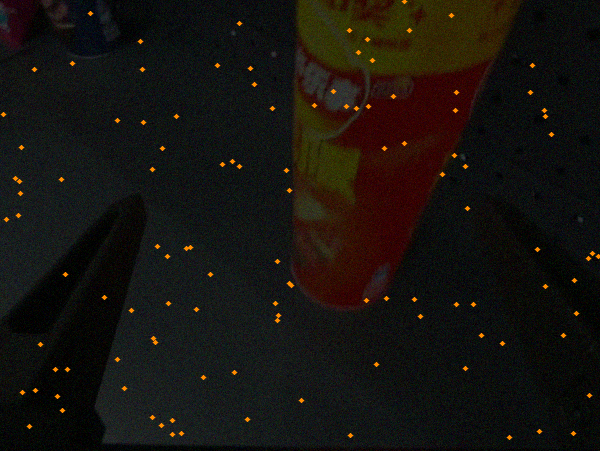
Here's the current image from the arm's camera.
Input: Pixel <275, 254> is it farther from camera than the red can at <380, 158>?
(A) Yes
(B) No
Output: (A)
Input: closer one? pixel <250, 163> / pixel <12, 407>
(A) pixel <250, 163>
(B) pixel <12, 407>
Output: (B)
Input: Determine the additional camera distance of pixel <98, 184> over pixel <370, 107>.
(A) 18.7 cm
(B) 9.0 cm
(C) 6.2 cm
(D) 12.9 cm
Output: (A)
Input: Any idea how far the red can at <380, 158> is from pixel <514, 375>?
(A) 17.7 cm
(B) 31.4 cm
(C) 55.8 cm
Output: (A)
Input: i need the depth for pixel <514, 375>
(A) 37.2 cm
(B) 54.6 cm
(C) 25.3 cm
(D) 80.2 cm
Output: (C)
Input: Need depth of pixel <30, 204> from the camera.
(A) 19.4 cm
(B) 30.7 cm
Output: (B)
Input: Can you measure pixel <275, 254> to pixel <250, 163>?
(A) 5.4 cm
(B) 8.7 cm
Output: (B)
